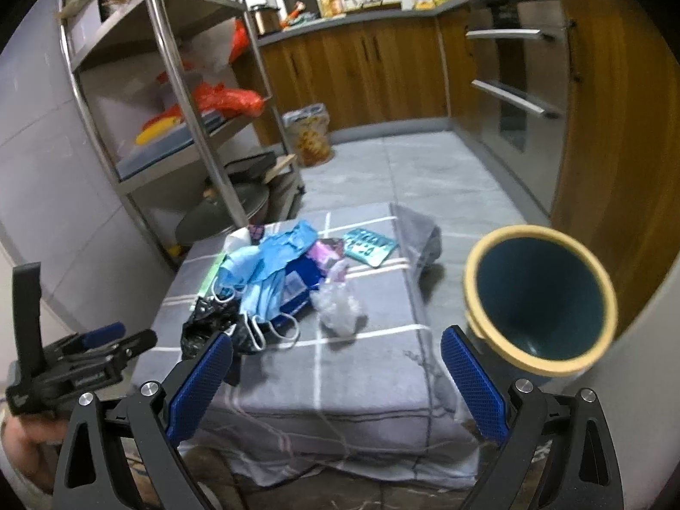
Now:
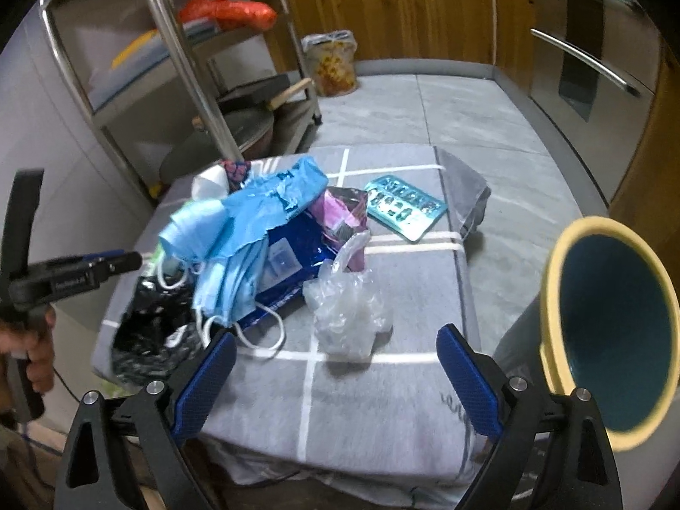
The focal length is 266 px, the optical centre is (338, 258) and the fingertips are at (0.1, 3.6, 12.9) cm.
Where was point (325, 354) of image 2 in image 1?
[326, 338]
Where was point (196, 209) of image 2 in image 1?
[243, 251]
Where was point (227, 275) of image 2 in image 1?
[262, 291]
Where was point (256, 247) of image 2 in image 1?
[279, 274]
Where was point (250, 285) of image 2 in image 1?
[276, 298]
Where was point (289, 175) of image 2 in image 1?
[294, 232]
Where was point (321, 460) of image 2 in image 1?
[330, 403]
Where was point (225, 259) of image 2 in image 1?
[261, 281]
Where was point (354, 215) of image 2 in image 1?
[336, 253]
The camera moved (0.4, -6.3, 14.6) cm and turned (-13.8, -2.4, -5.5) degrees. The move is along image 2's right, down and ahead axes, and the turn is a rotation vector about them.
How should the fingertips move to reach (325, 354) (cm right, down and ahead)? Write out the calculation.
Match in image 1: (326, 338)
Lens distortion: small
Corrected for the turn = (326, 338) rotated by (13.8, 2.4, 5.5) degrees = (333, 271)
Parallax in y = 271 − 354 = -83 px
Pixels from centre = 271 − 258 = 13 px
Depth = (focal length × move down − pixels from centre × move ahead) ÷ parallax = (266 × (-6.3) − 13 × 14.6) ÷ (-83) = (-1675.8 − 189.8) ÷ (-83) = -1865.6 ÷ (-83) = 22.5 cm
Right of the camera ≈ -1.1 cm
Down from the camera ≈ 8.6 cm
From the fingertips = (right, down, depth) − fingertips = (-1.1, 8.6, 22.5) − (0.1, 3.6, 12.9) = (-1.2, 5.0, 9.6) cm
If I closed now, would that point be between the fingertips? no
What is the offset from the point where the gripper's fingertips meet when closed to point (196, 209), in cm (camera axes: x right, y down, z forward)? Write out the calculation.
Match in image 1: (243, 251)
Lens distortion: too large to triangulate
Depth ≈ 18.4 cm
Right of the camera ≈ -11.1 cm
Down from the camera ≈ -3.8 cm
From the fingertips = (right, down, depth) − fingertips = (-11.1, -3.8, 18.4) − (0.1, 3.6, 12.9) = (-11.2, -7.4, 5.5) cm
If I closed now, would that point be between the fingertips? no
